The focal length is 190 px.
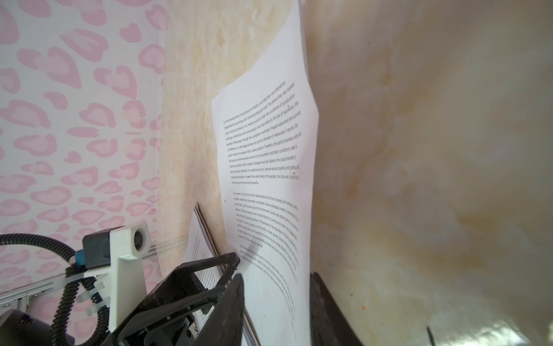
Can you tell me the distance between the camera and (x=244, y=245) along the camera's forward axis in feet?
0.770

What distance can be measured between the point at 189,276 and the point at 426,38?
0.948ft

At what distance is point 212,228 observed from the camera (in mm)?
309

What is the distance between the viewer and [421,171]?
9.4 cm

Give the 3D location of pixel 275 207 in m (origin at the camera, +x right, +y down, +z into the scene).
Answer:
(0.001, 0.029, 0.181)

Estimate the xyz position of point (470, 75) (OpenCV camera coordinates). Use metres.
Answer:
(0.079, -0.037, 0.078)

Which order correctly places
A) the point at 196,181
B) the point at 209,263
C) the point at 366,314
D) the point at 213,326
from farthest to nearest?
the point at 196,181 → the point at 209,263 → the point at 366,314 → the point at 213,326

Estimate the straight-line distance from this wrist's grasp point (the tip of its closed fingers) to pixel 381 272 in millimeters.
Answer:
67

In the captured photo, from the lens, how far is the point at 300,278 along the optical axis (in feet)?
0.546

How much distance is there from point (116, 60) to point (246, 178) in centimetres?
42.1

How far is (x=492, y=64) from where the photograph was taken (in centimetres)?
7.3

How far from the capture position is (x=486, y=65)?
2.93 inches

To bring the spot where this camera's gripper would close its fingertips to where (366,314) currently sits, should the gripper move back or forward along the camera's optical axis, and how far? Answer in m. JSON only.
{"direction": "forward", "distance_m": 0.029}

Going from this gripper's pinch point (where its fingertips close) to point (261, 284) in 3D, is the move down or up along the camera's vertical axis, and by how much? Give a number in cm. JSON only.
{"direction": "down", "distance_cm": 6.5}

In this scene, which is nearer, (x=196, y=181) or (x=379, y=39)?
(x=379, y=39)

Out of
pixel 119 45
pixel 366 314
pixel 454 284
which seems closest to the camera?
pixel 454 284

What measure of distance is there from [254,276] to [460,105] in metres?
0.226

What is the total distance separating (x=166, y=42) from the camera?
382 millimetres

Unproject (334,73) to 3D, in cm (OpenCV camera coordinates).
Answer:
(3.8, -5.9, 12.2)

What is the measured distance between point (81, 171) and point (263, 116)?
0.605 metres

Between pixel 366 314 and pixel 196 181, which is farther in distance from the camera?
pixel 196 181

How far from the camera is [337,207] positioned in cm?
13.2

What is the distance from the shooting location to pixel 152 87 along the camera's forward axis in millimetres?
469

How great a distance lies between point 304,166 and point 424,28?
0.095 meters

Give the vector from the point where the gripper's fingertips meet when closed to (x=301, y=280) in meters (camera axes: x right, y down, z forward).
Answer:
(0.024, 0.035, 0.072)

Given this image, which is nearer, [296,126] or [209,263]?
[296,126]

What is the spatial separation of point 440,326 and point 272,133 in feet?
0.507
